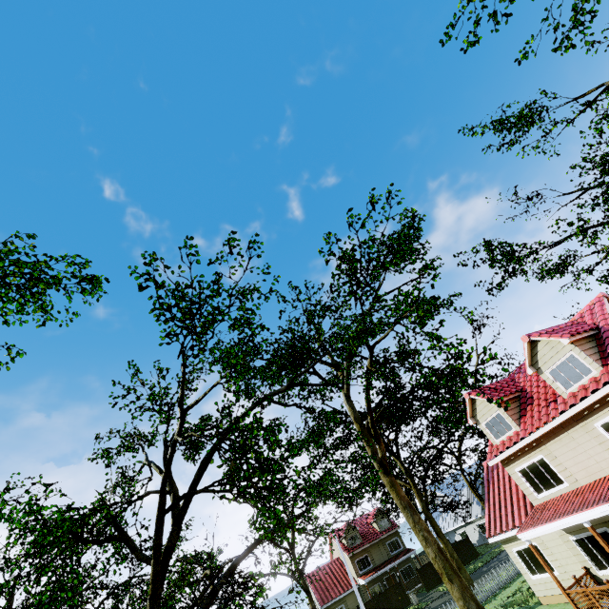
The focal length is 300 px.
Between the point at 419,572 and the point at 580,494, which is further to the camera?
the point at 419,572

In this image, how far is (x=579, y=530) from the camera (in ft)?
43.7

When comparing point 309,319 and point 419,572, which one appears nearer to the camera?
point 309,319

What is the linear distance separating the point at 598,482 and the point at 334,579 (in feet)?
129

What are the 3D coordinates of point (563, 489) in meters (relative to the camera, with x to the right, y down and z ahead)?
(11.63, 8.30, 13.66)

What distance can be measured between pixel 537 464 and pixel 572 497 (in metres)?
1.89

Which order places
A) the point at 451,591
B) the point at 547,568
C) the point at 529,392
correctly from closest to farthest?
the point at 547,568 < the point at 529,392 < the point at 451,591

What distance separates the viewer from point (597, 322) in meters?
13.7

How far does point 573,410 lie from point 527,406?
10.0 feet

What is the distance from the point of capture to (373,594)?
121 ft

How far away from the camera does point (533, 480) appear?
14.9 meters

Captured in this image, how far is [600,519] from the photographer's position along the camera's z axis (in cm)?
1254

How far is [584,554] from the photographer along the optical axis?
13.3 meters

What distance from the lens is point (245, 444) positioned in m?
11.9

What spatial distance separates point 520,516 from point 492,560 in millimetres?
24489

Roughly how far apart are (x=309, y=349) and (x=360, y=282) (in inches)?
461

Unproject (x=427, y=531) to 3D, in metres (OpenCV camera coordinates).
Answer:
(8.07, 14.87, 19.95)

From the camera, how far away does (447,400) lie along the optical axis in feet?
80.2

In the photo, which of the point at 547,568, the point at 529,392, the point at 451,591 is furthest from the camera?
the point at 451,591

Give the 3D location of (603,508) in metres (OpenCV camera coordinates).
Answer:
(10.51, 7.17, 10.70)

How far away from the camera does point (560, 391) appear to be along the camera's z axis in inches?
519

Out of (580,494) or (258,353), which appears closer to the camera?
(258,353)

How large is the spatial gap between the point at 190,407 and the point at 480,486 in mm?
51268
